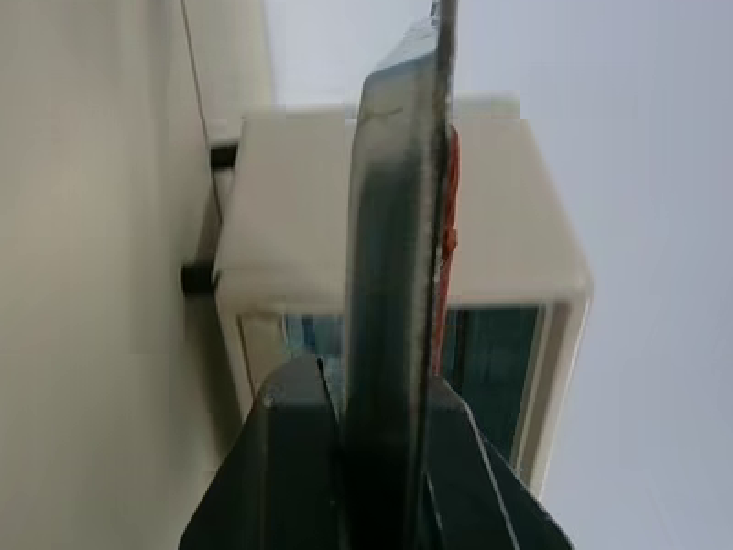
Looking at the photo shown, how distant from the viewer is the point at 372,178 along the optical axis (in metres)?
0.065

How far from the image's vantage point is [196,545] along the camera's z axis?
6.1 cm

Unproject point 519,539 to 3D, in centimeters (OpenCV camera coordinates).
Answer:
(1.3, 2.3, 6.2)

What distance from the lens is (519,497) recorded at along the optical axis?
0.066 metres

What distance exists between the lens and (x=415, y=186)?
0.061 metres

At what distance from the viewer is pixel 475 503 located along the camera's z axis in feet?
0.209

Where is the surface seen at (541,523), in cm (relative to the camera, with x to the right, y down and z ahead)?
(1.5, 2.2, 6.4)

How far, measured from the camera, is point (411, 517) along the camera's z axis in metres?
0.061

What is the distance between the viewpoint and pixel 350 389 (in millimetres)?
64

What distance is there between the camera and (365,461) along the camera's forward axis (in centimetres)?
6.2

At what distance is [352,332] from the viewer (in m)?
0.064
